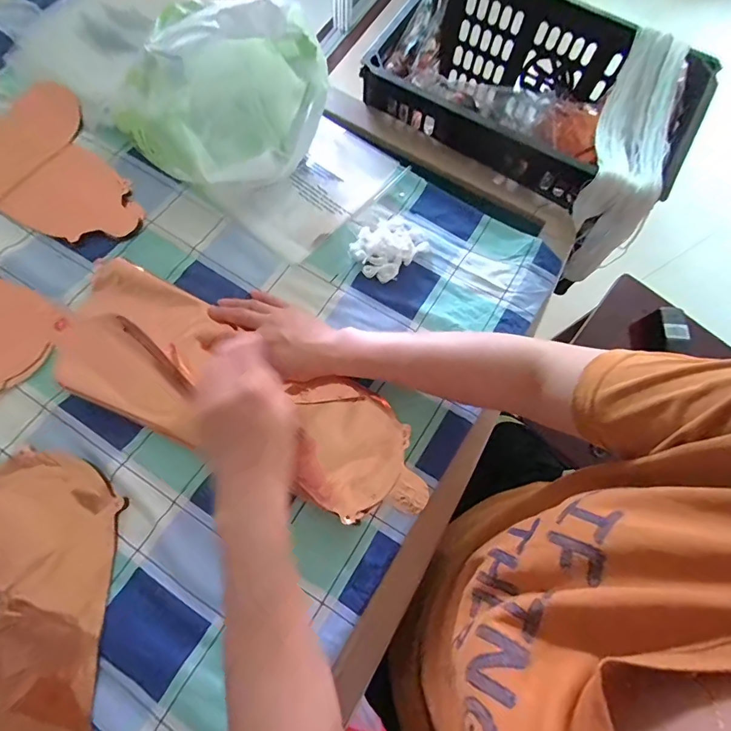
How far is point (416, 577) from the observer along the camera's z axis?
469mm

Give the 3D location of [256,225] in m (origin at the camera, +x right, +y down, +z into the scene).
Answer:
(-0.140, -0.179, 0.529)

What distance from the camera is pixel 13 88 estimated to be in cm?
57.8

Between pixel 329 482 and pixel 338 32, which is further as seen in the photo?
pixel 338 32

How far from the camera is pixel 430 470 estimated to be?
439mm

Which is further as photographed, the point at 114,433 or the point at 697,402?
the point at 114,433

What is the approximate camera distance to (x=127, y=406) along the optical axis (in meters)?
0.420

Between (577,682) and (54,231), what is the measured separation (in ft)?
2.167

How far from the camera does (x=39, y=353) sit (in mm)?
445

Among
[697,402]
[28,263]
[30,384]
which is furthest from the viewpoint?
[28,263]

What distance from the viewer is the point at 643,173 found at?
53.8 cm

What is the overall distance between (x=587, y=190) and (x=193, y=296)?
0.543 metres

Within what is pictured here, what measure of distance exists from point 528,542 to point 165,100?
21.95 inches

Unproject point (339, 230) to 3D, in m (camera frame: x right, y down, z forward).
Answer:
(-0.034, -0.173, 0.527)

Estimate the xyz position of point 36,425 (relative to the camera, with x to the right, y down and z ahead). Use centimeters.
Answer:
(-33.9, 6.2, 42.5)

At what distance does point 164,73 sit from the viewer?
44.3 cm

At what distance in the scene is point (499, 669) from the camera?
25.3cm

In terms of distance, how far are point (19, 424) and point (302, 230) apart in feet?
1.243

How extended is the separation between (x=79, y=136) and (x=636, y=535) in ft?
2.463

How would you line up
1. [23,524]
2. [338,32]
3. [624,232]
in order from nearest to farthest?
[23,524], [624,232], [338,32]

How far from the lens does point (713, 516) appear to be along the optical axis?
23.8 centimetres

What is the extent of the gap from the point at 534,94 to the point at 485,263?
18.01 inches

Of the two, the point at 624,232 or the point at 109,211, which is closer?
the point at 109,211
